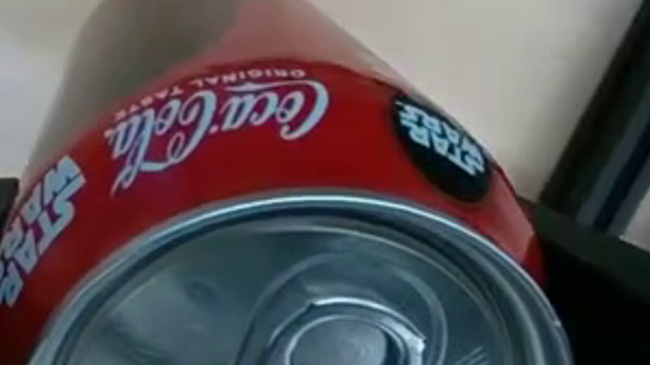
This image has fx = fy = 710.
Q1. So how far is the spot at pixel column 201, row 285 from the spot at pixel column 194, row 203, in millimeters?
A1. 8 millimeters

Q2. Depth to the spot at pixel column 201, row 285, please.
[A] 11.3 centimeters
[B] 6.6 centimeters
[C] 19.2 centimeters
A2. B

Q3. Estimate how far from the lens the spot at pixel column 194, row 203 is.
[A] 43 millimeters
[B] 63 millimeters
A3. B

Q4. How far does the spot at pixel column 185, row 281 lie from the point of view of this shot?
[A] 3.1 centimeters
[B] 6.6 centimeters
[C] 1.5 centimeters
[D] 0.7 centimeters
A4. B

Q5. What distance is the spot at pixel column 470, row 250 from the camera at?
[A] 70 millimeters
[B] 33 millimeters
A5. A

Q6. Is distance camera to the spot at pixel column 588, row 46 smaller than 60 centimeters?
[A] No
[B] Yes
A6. B

